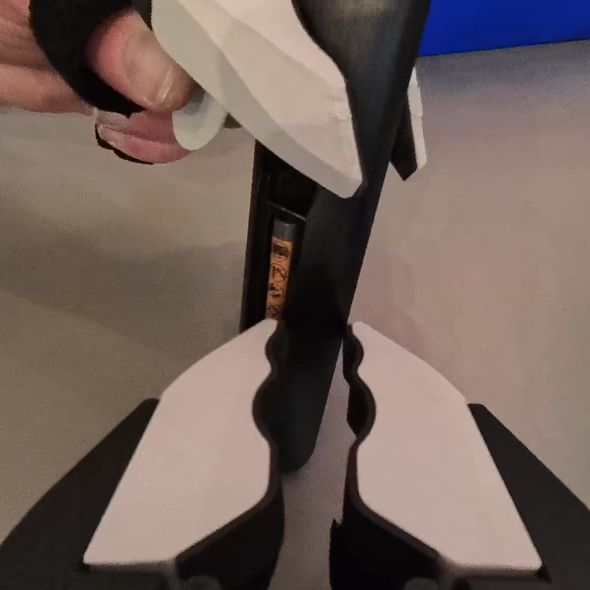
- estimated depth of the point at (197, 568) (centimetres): 6
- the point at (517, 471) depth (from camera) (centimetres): 7
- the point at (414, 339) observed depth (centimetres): 21
